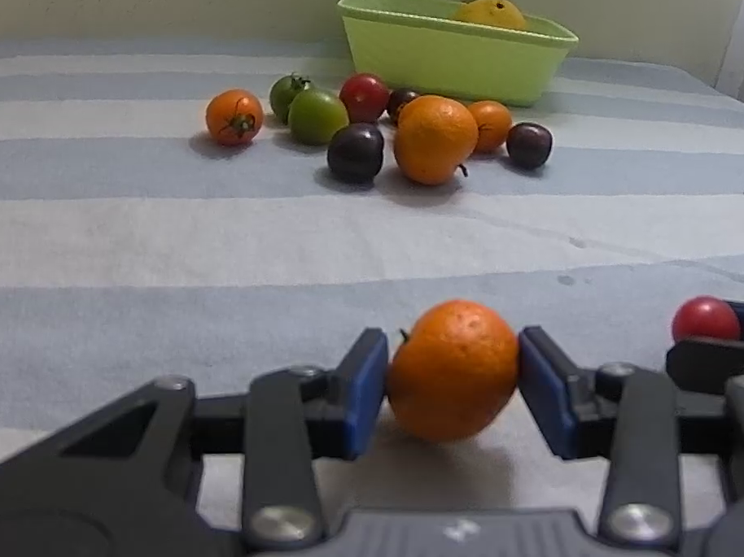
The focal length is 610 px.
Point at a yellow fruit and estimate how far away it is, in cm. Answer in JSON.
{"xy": [489, 4], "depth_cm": 49.1}
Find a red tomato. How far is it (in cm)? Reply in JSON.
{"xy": [706, 316], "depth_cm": 19.0}
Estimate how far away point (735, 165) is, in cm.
40.7
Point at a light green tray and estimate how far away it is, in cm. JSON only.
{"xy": [408, 41], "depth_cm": 39.5}
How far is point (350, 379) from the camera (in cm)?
11.0
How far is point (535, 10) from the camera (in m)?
0.612
